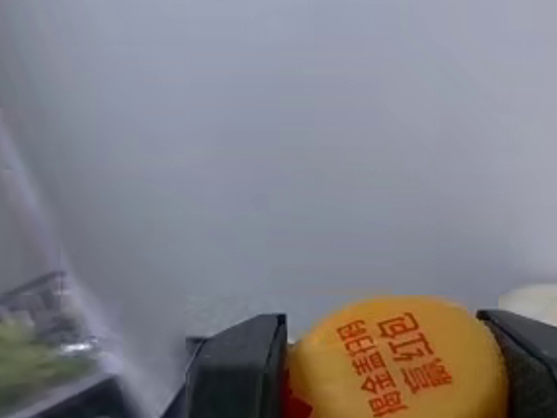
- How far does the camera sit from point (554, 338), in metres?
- roughly 0.084 m
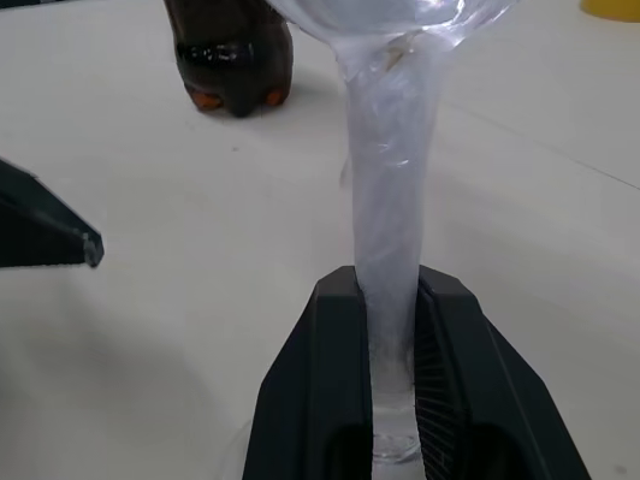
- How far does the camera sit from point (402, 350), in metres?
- roughly 0.084 m
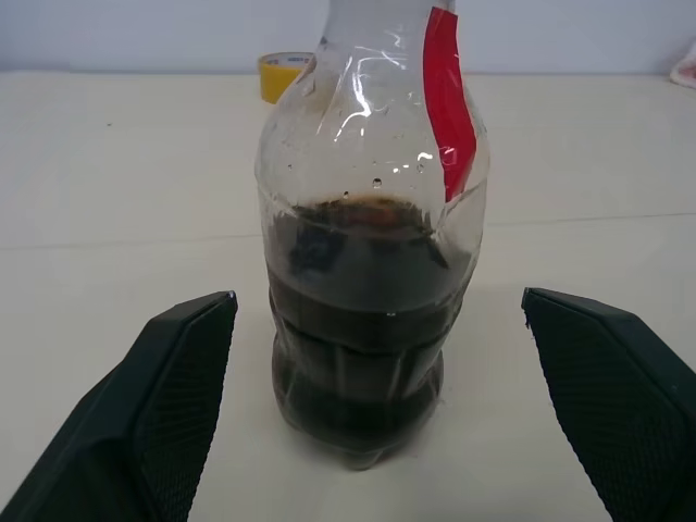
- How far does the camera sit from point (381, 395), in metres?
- roughly 0.128 m
